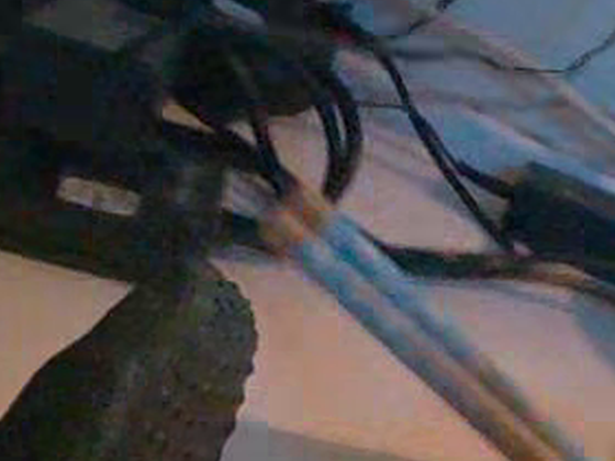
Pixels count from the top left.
- what depth is the surface at (550, 69) at
A: 61 inches
B: 41 inches
C: 28 inches
D: 19 inches
- D: 19 inches
- The surface at (95, 277) nearer to the lens than the surface at (372, 34)?
A: No
B: Yes
- B: Yes
- Can you tell how far the surface at (56, 220) is from the camera?
A: 8 inches
B: 12 inches
- B: 12 inches
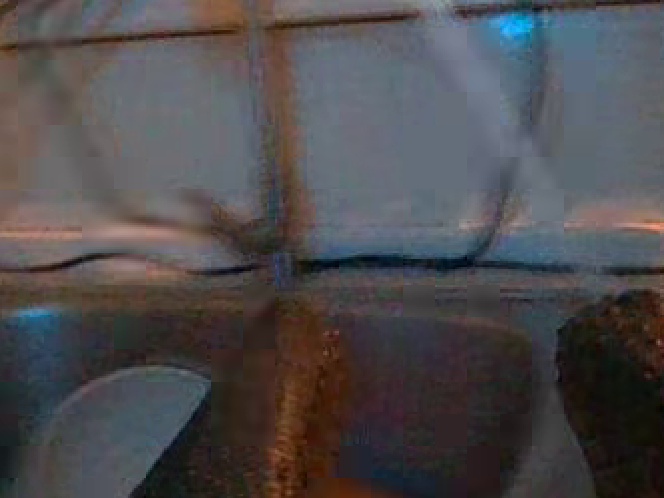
- what depth is the faucet seen at (261, 67) at
A: 43 inches
B: 13 inches
C: 24 inches
- C: 24 inches
- The surface at (73, 99) nearer to the lens than the surface at (642, 241)?
A: Yes
B: No
- B: No
- Can you tell how far the surface at (287, 63) is from the camera?
A: 48 inches
B: 12 inches
C: 98 inches
D: 24 inches
- D: 24 inches
